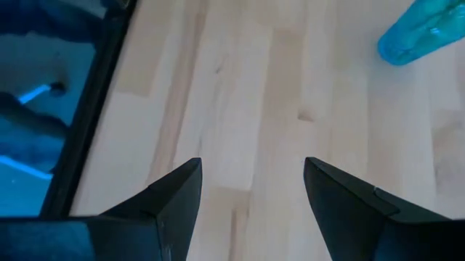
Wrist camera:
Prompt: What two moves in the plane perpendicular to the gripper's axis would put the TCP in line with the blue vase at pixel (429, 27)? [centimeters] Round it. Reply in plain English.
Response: Aligning the claw with the blue vase at pixel (429, 27) in gripper coordinates takes 22 cm right and 7 cm up.

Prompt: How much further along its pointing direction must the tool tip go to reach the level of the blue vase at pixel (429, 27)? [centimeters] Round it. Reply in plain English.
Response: The approach-axis offset between the TCP and the blue vase at pixel (429, 27) is 20 cm.

